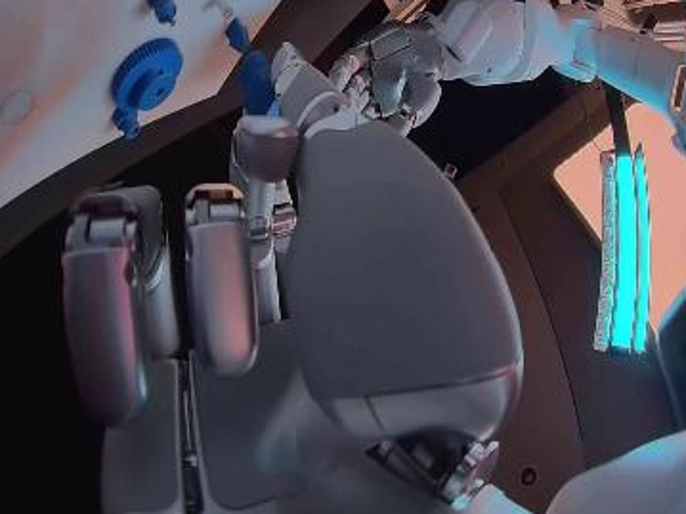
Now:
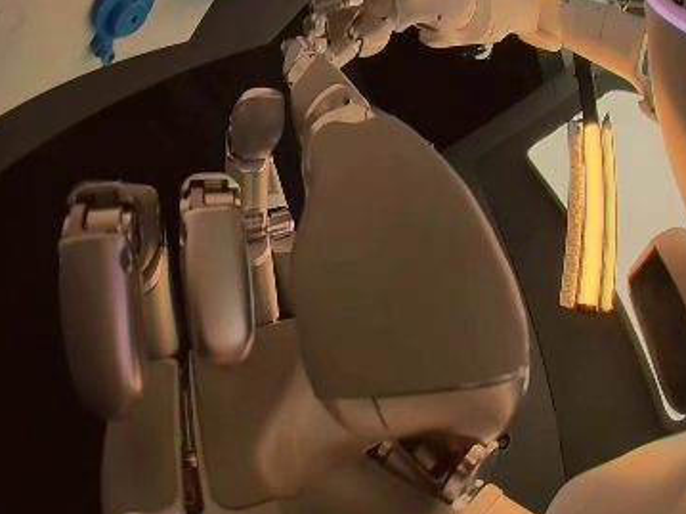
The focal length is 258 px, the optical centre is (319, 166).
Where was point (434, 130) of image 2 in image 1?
[458, 155]
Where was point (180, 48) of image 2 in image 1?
[208, 103]
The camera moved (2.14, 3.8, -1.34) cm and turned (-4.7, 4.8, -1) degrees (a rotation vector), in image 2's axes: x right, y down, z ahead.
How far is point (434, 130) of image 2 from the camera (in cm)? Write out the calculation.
Same point in image 1: (458, 155)
Lens distortion: too large to triangulate
Depth by eye ≈ 291.2 cm
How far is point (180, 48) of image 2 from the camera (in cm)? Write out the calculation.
Same point in image 1: (208, 103)
Lens distortion: too large to triangulate
Depth by eye ≈ 34.0 cm
